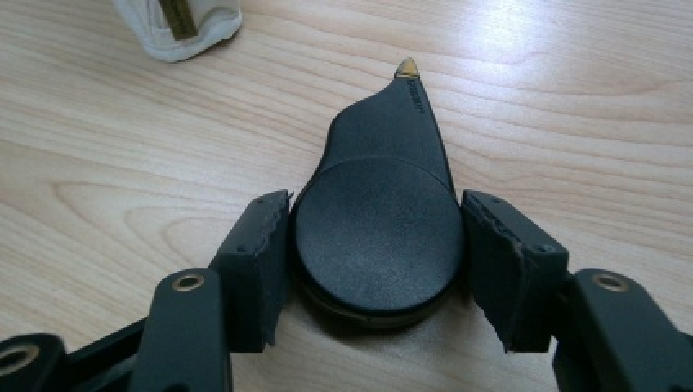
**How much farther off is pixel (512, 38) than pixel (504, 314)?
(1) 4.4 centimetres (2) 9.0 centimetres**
(2) 9.0 centimetres

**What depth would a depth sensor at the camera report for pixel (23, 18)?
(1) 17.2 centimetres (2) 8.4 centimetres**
(1) 17.2 centimetres

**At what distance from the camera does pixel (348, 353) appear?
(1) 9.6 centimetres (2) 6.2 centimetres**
(1) 9.6 centimetres

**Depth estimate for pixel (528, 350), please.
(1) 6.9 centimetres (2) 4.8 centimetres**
(1) 6.9 centimetres

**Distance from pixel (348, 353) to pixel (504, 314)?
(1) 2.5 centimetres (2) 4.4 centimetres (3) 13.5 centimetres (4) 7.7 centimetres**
(2) 4.4 centimetres

